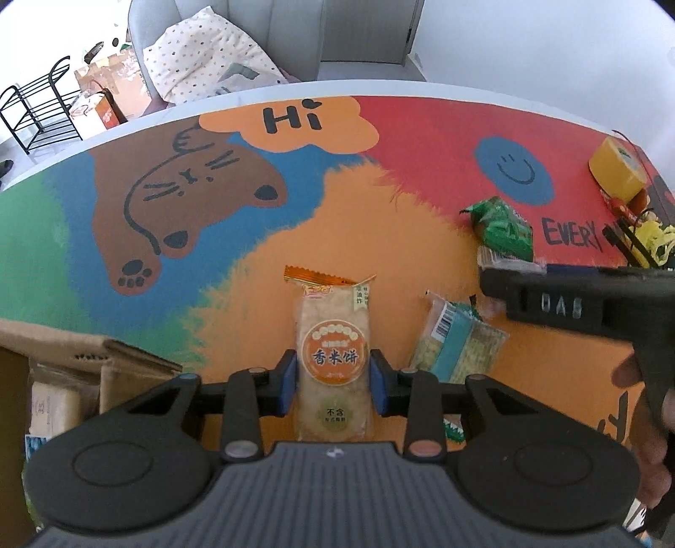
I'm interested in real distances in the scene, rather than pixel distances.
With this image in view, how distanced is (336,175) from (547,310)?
0.579 feet

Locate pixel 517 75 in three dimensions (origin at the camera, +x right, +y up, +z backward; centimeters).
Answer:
(65.0, 72.3, -77.0)

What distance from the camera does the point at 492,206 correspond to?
7.73 inches

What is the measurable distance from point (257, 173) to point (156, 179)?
0.291ft

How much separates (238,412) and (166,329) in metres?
0.130

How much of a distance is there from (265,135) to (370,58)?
5.909ft

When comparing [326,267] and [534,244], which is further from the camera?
[534,244]

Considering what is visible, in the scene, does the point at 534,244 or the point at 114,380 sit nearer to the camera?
the point at 114,380

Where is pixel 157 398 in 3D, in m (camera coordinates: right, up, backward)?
(-0.053, -0.035, -0.080)

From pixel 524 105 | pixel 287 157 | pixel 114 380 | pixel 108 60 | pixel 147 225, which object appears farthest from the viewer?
pixel 108 60

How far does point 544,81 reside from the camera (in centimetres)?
66.4

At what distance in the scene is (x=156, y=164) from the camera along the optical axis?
0.753ft

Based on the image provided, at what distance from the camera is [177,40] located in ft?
1.505

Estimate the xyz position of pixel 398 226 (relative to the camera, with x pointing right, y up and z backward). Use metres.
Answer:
(0.048, 0.040, -0.218)

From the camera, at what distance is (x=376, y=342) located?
185 millimetres

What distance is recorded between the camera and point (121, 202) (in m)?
0.213

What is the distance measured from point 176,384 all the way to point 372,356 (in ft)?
0.280

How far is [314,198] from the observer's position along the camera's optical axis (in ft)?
0.729

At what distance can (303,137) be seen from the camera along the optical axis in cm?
24.7

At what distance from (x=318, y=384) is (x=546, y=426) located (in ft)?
0.324

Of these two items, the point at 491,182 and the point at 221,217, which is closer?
the point at 221,217

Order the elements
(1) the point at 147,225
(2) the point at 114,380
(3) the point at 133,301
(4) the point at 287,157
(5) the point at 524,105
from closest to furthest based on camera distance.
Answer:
(2) the point at 114,380
(3) the point at 133,301
(1) the point at 147,225
(4) the point at 287,157
(5) the point at 524,105

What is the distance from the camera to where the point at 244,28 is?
56.3cm
